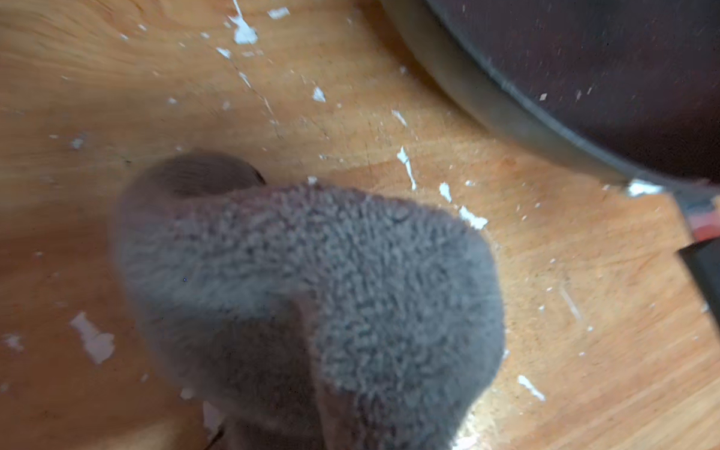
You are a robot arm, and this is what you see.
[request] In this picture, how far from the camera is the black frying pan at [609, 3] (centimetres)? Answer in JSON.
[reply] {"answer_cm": 26.9}
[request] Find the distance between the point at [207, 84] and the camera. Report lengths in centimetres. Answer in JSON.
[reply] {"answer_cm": 18.8}
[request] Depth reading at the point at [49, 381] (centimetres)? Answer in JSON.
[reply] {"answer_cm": 15.3}
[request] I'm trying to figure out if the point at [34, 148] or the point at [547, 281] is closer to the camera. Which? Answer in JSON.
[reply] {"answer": "point at [34, 148]"}
